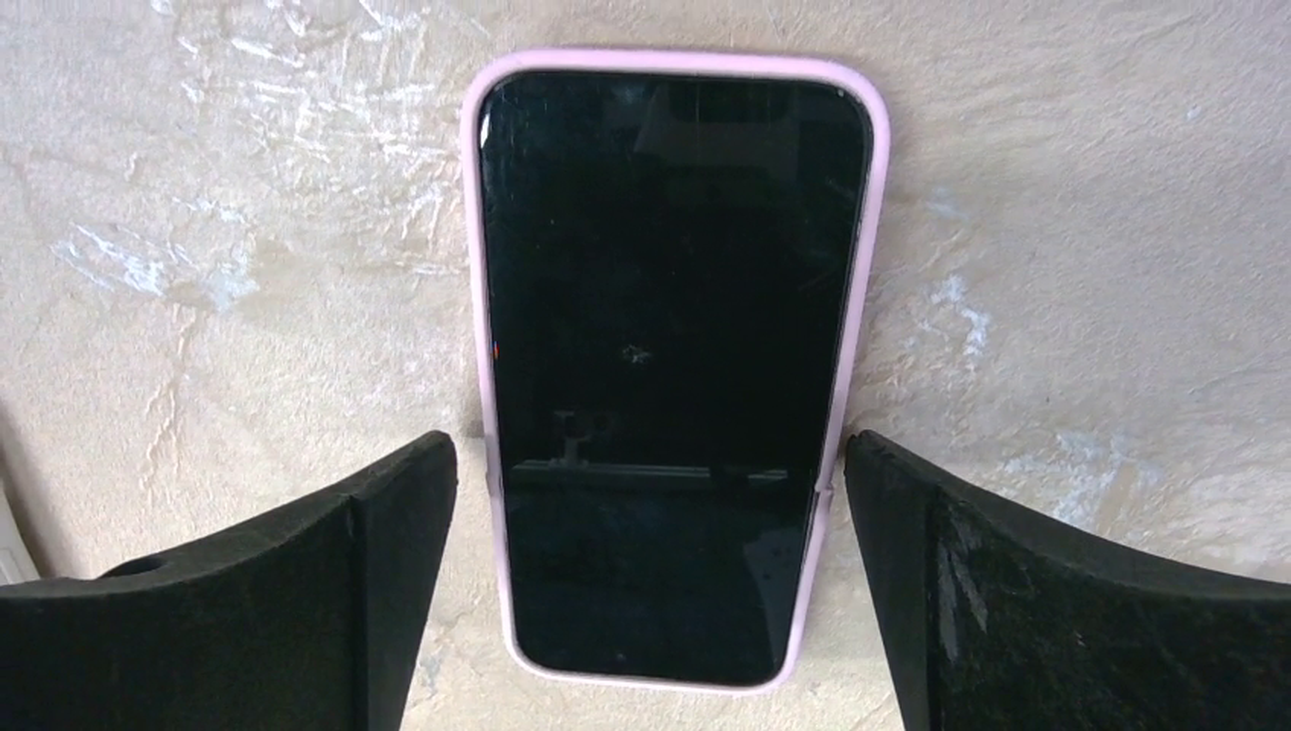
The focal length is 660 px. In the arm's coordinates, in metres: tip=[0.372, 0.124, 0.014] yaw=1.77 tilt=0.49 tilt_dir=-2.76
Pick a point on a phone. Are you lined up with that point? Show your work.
Phone: pixel (675, 171)
Where the gripper would land: (650, 443)
Error right in the picture ≈ 0.006 m
Error up in the picture ≈ 0.060 m
Picture right, in the arm's axes = (cos(yaw), sin(yaw)) = (cos(1.77), sin(1.77)) = (-0.198, 0.980)
Picture up, in the arm's axes = (-sin(yaw), cos(yaw)) = (-0.980, -0.198)
Move = error right × picture right + error up × picture up = 0.006 × (-0.198, 0.980) + 0.060 × (-0.980, -0.198) = (-0.060, -0.006) m
Goal = tip + move = (0.372, 0.124) + (-0.060, -0.006) = (0.312, 0.118) m
Length of the move = √((-0.060)² + (-0.006)²) = 0.060 m
Lined up (within 0.02 m)? 0.060 ≥ 0.02, so no
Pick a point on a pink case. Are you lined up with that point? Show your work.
Pink case: pixel (557, 60)
Where the gripper would land: (650, 443)
Error right in the picture ≈ -0.014 m
Error up in the picture ≈ 0.078 m
Picture right, in the arm's axes = (cos(yaw), sin(yaw)) = (cos(1.77), sin(1.77)) = (-0.198, 0.980)
Picture up, in the arm's axes = (-sin(yaw), cos(yaw)) = (-0.980, -0.198)
Move = error right × picture right + error up × picture up = -0.014 × (-0.198, 0.980) + 0.078 × (-0.980, -0.198) = (-0.074, -0.029) m
Goal = tip + move = (0.372, 0.124) + (-0.074, -0.029) = (0.298, 0.095) m
Length of the move = √((-0.074)² + (-0.029)²) = 0.079 m
Lined up (within 0.02 m)? 0.079 ≥ 0.02, so no
